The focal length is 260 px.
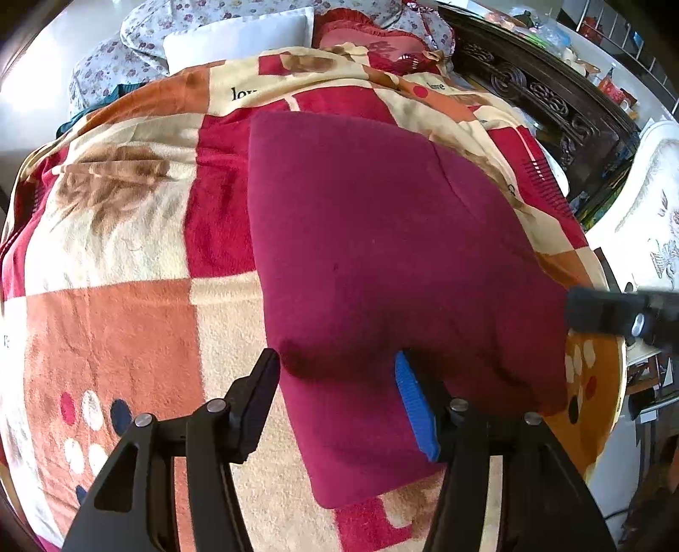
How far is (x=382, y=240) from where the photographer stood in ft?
0.419

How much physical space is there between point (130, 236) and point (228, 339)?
126mm

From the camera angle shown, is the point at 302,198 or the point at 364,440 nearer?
the point at 364,440

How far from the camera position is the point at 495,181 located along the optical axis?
12.84 inches

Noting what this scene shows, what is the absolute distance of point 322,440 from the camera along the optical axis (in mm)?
112

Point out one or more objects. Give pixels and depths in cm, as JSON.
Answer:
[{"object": "folded maroon garment", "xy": [382, 264], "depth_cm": 12.4}, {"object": "patterned blanket", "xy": [128, 318], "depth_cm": 16.4}]

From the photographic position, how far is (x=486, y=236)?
0.135 m

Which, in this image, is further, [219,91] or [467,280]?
[219,91]

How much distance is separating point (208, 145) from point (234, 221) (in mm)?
160

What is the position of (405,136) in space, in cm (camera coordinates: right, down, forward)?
(4.9, -10.9, 16.5)

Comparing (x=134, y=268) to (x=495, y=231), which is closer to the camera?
(x=495, y=231)

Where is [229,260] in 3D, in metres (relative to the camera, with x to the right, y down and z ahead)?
(-0.080, -0.019, 0.181)

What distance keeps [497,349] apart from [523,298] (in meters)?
0.035

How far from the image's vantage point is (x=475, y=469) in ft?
0.152

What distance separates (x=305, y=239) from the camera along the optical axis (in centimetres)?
12.8

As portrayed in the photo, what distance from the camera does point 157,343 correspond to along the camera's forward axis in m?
0.165

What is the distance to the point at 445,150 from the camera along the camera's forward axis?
0.566 feet

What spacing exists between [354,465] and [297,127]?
20.5cm
